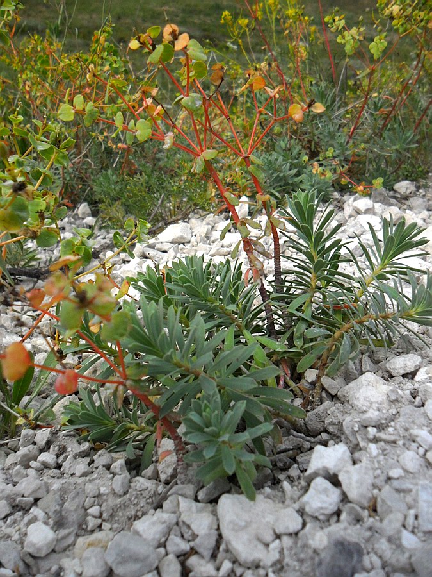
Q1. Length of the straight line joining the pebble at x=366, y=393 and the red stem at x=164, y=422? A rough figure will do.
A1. 0.11 metres

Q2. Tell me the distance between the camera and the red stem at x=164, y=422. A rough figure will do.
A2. 0.42 metres

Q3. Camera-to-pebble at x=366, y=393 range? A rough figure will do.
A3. 0.44 metres

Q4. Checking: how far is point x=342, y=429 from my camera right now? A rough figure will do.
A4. 0.43 metres

